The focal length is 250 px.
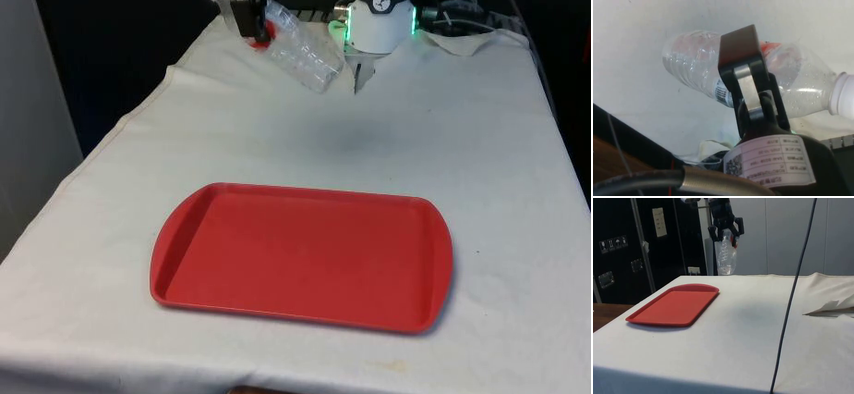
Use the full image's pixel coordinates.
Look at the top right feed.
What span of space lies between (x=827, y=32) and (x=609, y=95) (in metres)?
0.516

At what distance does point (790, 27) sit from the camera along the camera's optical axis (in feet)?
1.538

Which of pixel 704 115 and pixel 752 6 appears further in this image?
pixel 704 115

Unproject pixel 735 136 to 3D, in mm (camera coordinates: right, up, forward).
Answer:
(38, -110, 795)

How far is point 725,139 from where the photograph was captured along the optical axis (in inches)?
31.85

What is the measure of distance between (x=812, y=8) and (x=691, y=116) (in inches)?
16.52

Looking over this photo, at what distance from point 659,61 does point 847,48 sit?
39.3 centimetres

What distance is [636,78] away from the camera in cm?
57.4

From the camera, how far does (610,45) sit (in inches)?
19.34

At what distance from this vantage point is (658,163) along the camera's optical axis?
113.7 centimetres

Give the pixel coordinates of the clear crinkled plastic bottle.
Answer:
[699,69]

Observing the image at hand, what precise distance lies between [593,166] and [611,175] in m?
0.106

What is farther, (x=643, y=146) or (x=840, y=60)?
(x=643, y=146)

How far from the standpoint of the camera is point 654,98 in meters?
0.635

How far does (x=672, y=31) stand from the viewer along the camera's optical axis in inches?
18.51

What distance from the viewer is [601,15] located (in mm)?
436

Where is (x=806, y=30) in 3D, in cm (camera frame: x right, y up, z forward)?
(15.8, 13.7, 47.7)
